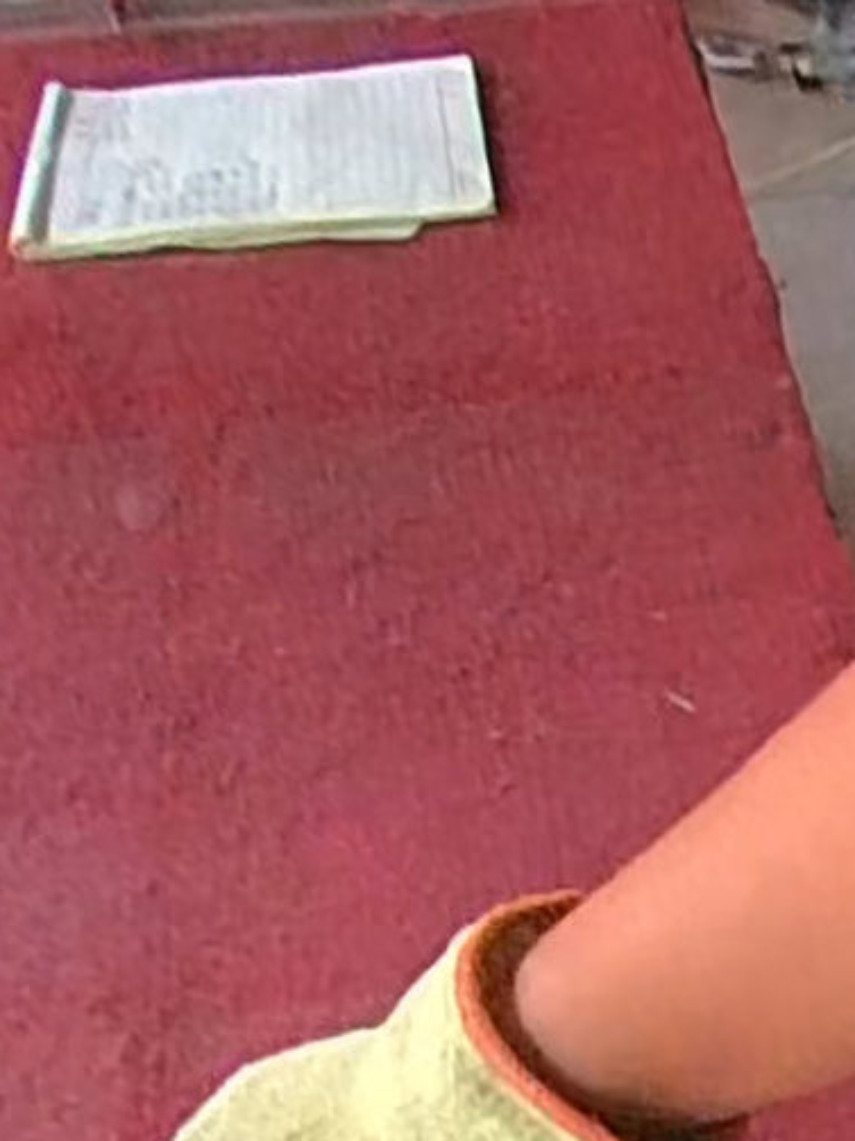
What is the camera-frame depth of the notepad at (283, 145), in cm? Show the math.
Opposite edges: (21, 176), (487, 145)
True span parallel to the image plane ~ 28.2 cm
Span in pixels = sqrt((487 - 21)**2 + (176 - 145)**2) = 467 px
Focal length ~ 1740 px
Depth = focal length * true span / span in pixels = 1740 * 28.2 / 467 = 105.1 cm
